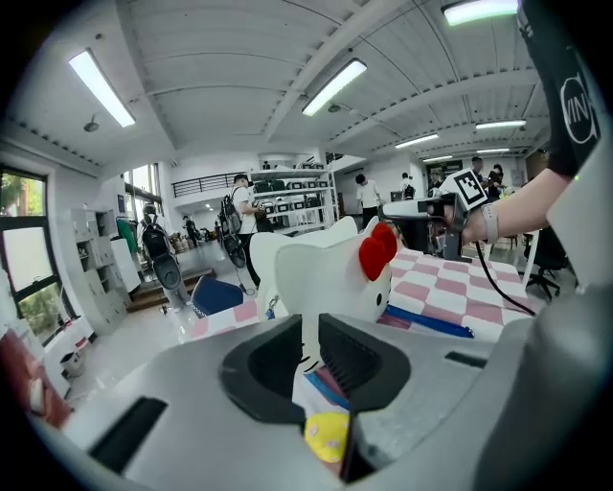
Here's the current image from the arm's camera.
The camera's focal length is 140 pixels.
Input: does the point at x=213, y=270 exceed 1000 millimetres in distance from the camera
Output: yes
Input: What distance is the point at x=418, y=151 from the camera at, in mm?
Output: 4737 millimetres
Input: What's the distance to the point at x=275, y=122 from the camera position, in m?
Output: 2.321 metres
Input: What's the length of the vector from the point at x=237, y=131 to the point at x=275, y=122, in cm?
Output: 94.2 centimetres
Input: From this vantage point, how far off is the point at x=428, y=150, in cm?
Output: 436.3 centimetres
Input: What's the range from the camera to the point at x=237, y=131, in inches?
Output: 99.5 inches
